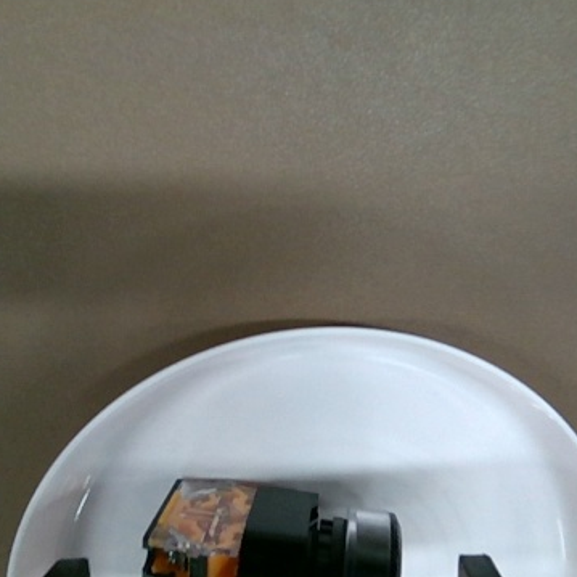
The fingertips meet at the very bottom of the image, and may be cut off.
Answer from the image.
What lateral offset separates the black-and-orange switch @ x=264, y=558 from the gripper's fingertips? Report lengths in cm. left: 0.2 centimeters
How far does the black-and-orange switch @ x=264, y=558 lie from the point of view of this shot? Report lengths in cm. 15.6 centimeters
